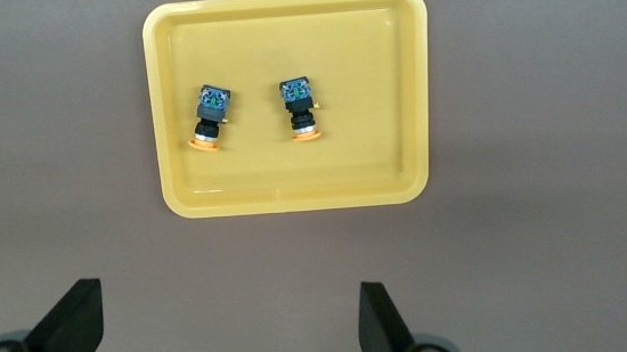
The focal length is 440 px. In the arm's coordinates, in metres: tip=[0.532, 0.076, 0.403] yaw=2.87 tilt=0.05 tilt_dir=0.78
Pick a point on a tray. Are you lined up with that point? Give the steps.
Tray: at (357, 40)
Where the gripper would land: (261, 128)
Gap right in the picture: about 0.120 m
Gap up in the picture: about 0.109 m
Picture right, in the arm's axes = (cos(yaw), sin(yaw)) = (cos(2.87), sin(2.87)) = (-0.963, 0.268)
Picture up, in the arm's axes = (-sin(yaw), cos(yaw)) = (-0.268, -0.963)
Move = gap right * picture right + gap up * picture up = 0.120 * (-0.963, 0.268) + 0.109 * (-0.268, -0.963) = (-0.145, -0.073) m
New position = tip + move = (0.532, 0.076) + (-0.145, -0.073) = (0.387, 0.003) m
Distance to move = sqrt((-0.145)^2 + (-0.073)^2) = 0.162 m
Lined up (within 0.02 m)? 0.162 >= 0.02, so no
